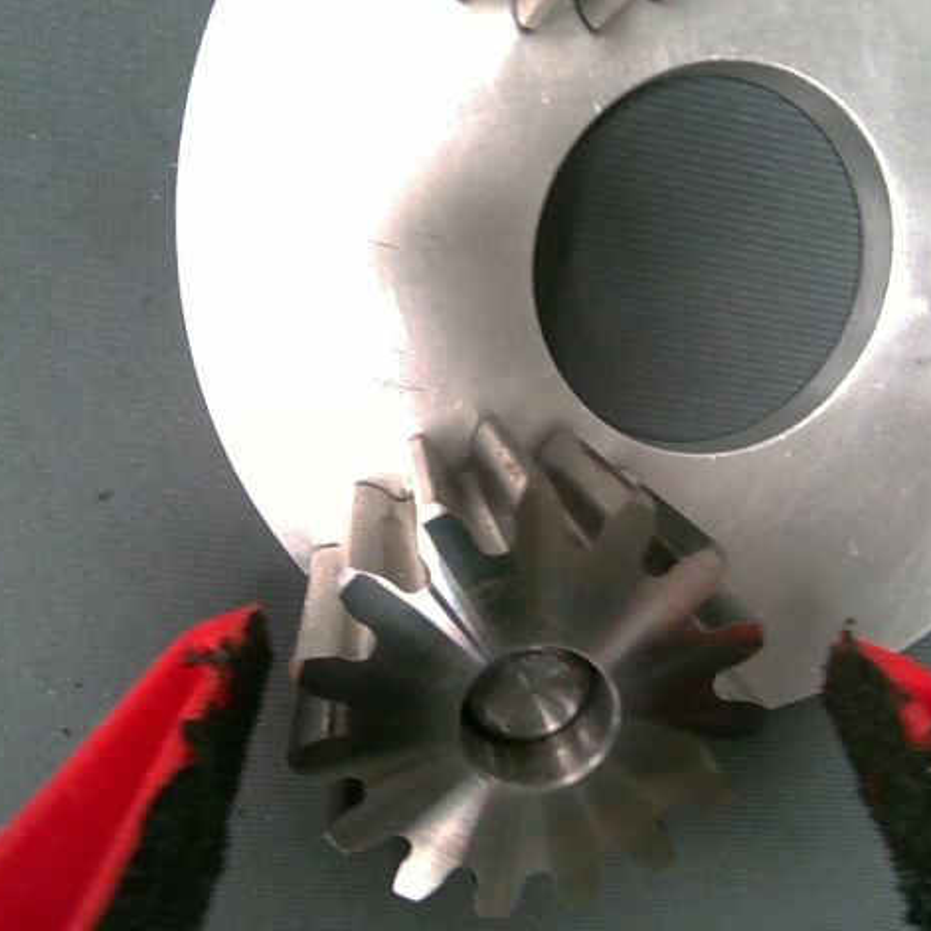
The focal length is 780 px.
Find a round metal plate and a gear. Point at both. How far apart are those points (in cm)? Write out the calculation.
Round metal plate: at (376, 141), depth ~ 9.1 cm
Gear: at (508, 669), depth ~ 8.3 cm
Difference across the image ~ 6.2 cm
Depth difference = 9.1 - 8.3 = 0.8 cm
Straight-line distance = sqrt(difference across the image**2 + depth difference**2) = sqrt(6.2**2 + 0.8**2) = 6.3 cm
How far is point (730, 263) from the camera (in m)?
0.108
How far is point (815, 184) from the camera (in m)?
0.107
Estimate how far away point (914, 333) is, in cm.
10.8
